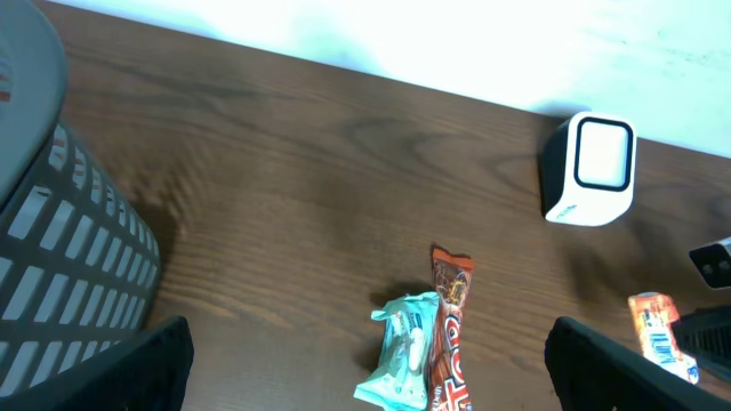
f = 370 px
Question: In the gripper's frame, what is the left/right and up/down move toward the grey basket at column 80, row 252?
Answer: left: 0.177 metres / down: 0.053 metres

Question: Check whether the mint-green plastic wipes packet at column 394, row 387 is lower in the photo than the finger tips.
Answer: yes

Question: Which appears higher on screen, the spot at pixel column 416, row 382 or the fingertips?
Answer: the fingertips

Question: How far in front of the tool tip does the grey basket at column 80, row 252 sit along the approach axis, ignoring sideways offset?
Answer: 0.119 metres

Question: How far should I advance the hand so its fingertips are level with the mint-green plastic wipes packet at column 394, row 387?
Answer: 0.166 metres

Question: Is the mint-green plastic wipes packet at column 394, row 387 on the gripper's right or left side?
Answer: right

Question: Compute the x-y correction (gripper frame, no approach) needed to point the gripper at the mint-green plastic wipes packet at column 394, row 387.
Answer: right: 0.025 metres / down: 0.234 metres

